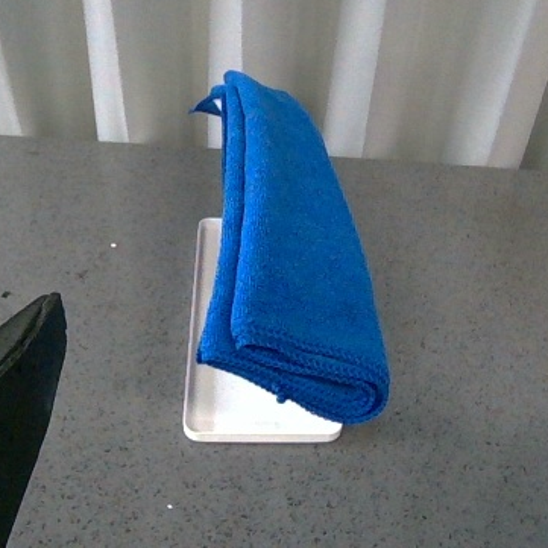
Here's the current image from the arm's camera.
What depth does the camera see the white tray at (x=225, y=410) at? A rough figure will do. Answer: 42 centimetres
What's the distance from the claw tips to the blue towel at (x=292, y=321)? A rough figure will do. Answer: 21 centimetres
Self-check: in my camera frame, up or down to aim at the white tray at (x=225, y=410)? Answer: down
